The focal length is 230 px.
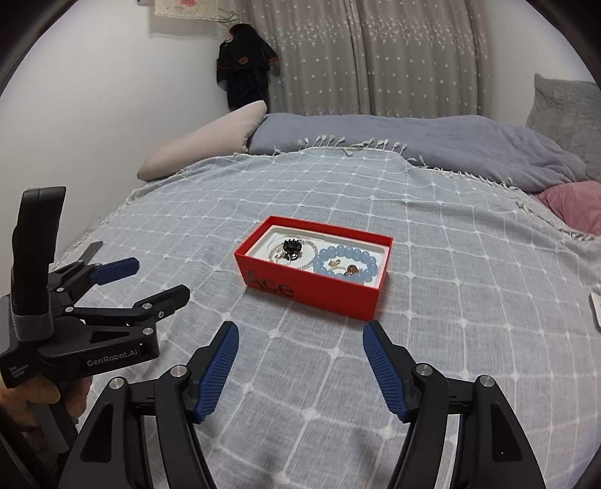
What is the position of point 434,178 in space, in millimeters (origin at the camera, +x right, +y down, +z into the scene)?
(344, -224, 499)

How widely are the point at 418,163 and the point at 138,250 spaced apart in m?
0.805

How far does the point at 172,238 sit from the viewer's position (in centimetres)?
44.7

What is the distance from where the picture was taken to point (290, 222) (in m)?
0.328

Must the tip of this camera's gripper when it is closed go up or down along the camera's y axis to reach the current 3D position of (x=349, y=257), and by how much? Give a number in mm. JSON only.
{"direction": "up", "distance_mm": 45}

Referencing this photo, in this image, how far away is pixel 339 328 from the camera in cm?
25.1

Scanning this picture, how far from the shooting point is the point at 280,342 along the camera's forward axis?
24.4 centimetres

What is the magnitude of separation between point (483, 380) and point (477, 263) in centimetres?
31.2

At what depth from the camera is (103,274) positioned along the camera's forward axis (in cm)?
16.0

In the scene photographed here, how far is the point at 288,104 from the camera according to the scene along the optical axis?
1.954 m

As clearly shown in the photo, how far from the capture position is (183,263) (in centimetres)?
37.3

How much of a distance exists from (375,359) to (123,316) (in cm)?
14.5

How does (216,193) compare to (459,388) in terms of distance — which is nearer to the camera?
(459,388)

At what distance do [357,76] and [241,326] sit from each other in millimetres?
2294

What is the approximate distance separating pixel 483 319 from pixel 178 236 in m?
0.557

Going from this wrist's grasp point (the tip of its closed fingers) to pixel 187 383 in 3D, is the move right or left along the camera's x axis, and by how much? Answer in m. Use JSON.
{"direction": "left", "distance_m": 0.043}

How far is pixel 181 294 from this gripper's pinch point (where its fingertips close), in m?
0.104

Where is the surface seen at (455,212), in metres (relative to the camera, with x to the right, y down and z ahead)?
(0.304, -0.103, 0.378)

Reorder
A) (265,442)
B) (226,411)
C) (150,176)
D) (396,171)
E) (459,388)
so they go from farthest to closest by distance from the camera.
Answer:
1. (150,176)
2. (396,171)
3. (226,411)
4. (265,442)
5. (459,388)

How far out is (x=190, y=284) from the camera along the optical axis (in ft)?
1.080

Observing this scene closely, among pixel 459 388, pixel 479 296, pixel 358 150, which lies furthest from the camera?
pixel 358 150

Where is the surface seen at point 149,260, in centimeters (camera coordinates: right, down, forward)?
(-30.8, -0.8, 39.6)

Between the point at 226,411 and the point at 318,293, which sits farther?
the point at 318,293

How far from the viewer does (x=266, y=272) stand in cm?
27.2

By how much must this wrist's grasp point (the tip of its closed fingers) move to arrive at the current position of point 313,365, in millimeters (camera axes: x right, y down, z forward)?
(11, 66, 91)

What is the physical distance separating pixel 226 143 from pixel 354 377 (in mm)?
923
